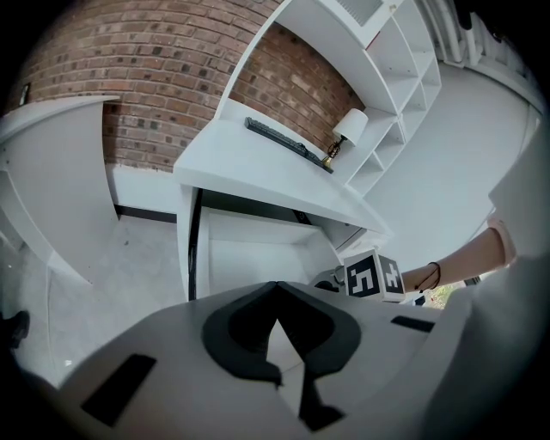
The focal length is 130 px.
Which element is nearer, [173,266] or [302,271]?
[302,271]

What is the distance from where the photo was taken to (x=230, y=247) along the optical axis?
11.32 inches

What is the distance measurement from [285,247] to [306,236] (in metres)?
0.073

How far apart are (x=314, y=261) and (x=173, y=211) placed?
957 mm

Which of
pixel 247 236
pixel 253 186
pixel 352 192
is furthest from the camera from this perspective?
pixel 352 192

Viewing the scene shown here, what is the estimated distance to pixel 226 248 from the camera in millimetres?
280

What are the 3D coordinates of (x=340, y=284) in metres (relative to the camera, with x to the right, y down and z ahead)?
(0.115, 0.113, 0.202)

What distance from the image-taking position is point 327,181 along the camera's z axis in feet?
1.314

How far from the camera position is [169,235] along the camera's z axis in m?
0.812

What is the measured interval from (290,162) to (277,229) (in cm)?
16.6

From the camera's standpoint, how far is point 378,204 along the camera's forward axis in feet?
3.276

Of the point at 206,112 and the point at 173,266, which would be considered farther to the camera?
the point at 173,266

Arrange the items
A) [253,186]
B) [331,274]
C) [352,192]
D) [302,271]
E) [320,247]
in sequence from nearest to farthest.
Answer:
[253,186] → [331,274] → [302,271] → [320,247] → [352,192]

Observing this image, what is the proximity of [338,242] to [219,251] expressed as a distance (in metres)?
0.324

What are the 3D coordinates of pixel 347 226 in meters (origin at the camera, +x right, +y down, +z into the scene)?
(0.208, 0.018, 0.346)

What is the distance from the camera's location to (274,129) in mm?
563

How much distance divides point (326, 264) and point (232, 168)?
0.359 m

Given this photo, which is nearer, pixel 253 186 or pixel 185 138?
pixel 253 186

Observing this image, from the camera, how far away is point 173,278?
25.75 inches

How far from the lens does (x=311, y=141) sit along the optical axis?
0.749 meters

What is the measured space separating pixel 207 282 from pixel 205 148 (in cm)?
16.2

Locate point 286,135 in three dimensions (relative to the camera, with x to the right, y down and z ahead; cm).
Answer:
(5.9, -44.0, 60.3)

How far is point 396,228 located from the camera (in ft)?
2.789
